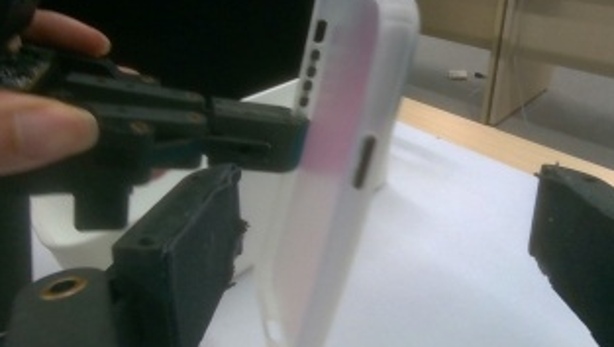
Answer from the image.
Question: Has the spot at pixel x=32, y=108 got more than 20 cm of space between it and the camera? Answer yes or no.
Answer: No

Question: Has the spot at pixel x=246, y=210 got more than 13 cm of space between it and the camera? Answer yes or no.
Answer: Yes

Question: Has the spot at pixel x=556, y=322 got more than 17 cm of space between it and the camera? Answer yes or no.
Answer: Yes

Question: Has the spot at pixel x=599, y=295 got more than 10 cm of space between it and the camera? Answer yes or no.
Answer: No

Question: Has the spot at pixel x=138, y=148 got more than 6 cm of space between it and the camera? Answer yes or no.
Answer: Yes

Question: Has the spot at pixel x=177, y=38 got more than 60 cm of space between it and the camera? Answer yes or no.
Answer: Yes

